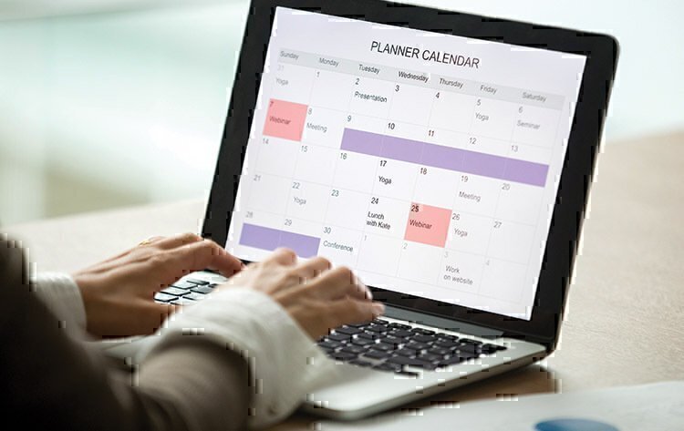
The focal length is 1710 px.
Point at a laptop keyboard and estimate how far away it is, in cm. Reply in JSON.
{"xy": [367, 339], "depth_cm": 125.9}
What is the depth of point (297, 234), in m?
1.39
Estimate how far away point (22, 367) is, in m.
0.97
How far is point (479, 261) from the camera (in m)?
1.33
